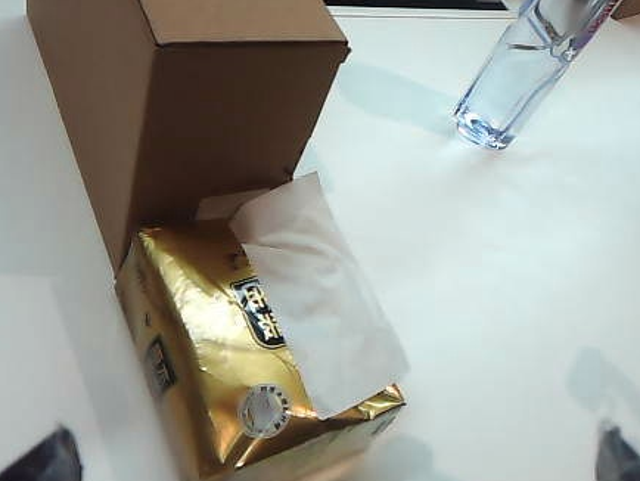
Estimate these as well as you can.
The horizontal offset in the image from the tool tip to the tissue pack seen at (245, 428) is 61 mm to the left.
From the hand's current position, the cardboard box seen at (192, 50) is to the left.
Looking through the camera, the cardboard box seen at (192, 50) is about 275 mm away.
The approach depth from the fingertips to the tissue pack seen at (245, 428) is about 142 mm.
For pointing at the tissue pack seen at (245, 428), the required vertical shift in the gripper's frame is down.
